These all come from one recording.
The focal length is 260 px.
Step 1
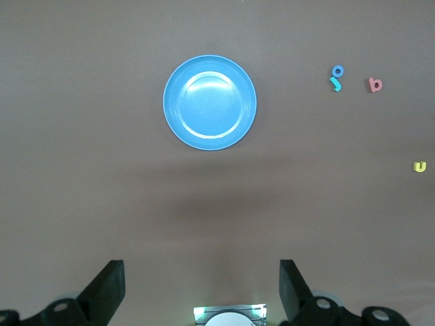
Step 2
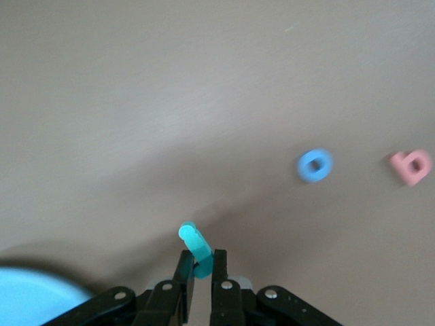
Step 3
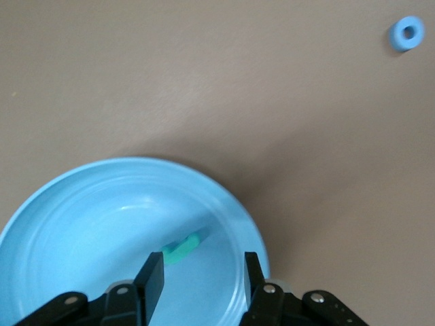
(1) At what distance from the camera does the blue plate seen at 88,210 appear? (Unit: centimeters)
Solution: about 19.8 cm
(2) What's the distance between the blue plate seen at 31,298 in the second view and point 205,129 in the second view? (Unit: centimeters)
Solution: about 18.6 cm
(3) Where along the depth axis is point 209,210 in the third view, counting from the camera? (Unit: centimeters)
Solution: about 20.3 cm
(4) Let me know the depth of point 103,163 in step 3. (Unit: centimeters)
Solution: about 17.5 cm
